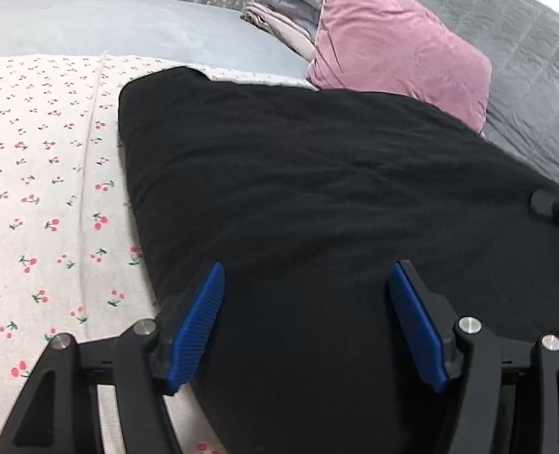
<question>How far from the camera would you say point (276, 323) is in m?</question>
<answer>0.112 m</answer>
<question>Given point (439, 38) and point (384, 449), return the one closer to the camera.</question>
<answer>Point (384, 449)</answer>
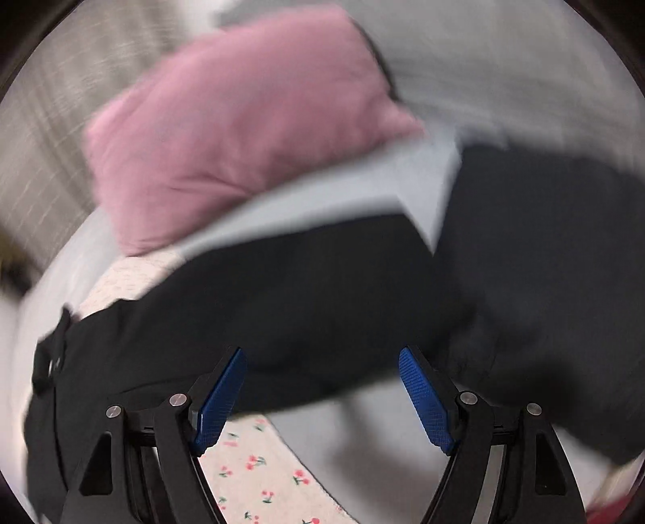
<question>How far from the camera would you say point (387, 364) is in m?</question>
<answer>0.155 m</answer>
